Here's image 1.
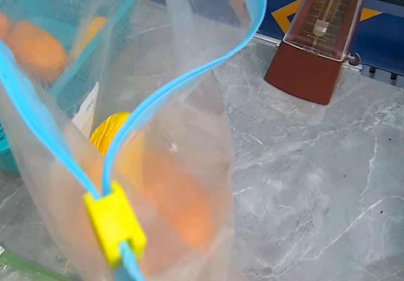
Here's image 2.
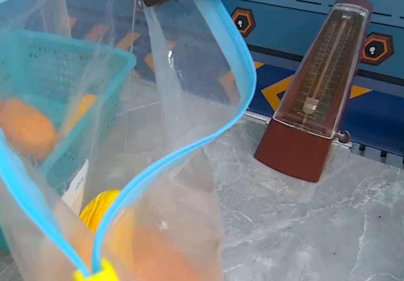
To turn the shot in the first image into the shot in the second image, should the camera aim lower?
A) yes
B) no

B

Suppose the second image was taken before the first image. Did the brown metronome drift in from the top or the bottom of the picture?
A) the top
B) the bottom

B

